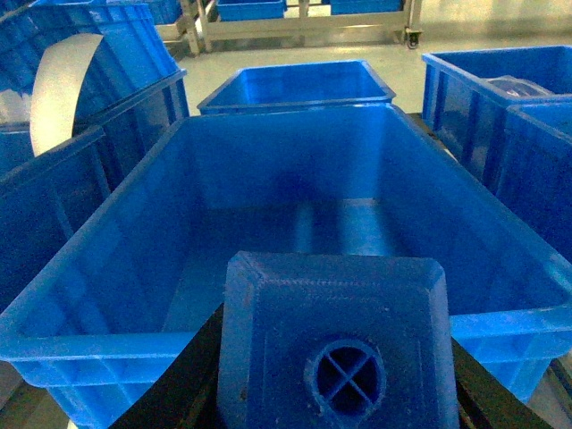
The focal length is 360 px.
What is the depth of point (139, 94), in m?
0.69
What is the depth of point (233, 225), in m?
0.56
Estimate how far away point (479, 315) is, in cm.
17.7
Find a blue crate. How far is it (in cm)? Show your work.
Location: (310, 370)
Edge pixels: (222, 340), (450, 340)
Apparent size = 450 - 222 = 228 px
Actual size ≈ 4.2 cm
Depth = focal length × actual size / apparent size = 360 × 4.2 / 228 = 6.6 cm
